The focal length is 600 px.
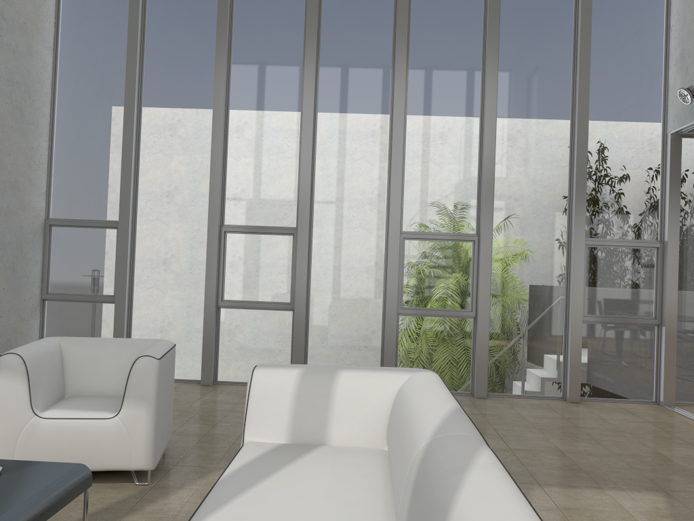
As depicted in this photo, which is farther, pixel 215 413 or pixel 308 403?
pixel 215 413

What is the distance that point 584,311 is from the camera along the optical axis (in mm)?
6034

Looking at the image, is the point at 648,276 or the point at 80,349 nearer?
the point at 80,349

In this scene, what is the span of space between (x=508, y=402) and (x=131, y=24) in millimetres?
5338

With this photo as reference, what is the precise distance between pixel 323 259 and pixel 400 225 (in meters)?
0.86

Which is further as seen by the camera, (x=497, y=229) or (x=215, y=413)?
(x=497, y=229)

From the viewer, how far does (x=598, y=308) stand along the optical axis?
603 cm

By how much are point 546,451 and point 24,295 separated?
496 cm

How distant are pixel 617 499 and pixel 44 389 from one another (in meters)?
3.20

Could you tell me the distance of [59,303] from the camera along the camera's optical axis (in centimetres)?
622

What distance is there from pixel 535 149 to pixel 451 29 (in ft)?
4.92

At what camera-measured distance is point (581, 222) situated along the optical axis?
5.94 meters

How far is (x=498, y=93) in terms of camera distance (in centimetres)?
611

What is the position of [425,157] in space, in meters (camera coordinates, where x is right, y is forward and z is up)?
(0.80, 6.13, 1.05)

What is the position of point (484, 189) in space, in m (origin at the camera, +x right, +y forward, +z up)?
(1.37, 5.99, 0.71)

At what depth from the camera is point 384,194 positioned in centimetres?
613

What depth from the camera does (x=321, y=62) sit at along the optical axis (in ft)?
20.3

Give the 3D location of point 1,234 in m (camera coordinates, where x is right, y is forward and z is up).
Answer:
(-3.15, 5.47, 0.24)

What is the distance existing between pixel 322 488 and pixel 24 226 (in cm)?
488

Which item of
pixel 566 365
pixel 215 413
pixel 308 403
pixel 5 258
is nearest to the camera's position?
pixel 308 403

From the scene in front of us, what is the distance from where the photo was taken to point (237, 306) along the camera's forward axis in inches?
241

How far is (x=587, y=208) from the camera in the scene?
606cm

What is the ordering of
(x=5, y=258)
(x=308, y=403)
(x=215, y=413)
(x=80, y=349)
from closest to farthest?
(x=308, y=403) < (x=80, y=349) < (x=215, y=413) < (x=5, y=258)
